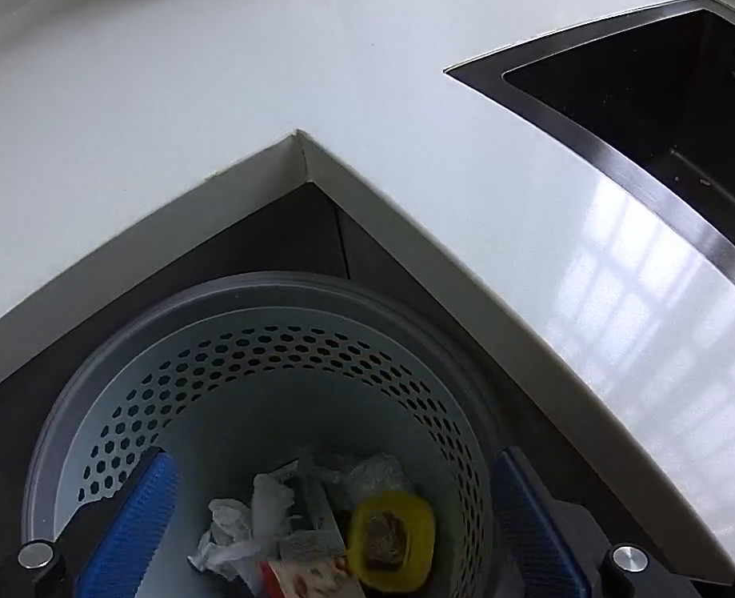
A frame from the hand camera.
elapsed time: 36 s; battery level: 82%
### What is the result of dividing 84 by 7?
The result of dividing 84 by 7 is 12.

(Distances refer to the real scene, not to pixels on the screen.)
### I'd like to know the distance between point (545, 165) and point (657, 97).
12.4 inches.

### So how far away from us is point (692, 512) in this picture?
4.9 inches.

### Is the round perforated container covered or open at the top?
The container is open at the top.

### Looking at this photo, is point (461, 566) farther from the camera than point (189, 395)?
No.

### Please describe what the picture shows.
The picture shows a gripper above a round grey perforated bin holding crumpled white material and a yellow container, beside a white countertop with a dark sink.

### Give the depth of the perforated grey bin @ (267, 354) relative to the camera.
12.6 inches.

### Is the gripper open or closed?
It is open.

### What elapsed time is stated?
The stated elapsed time is 36 seconds.

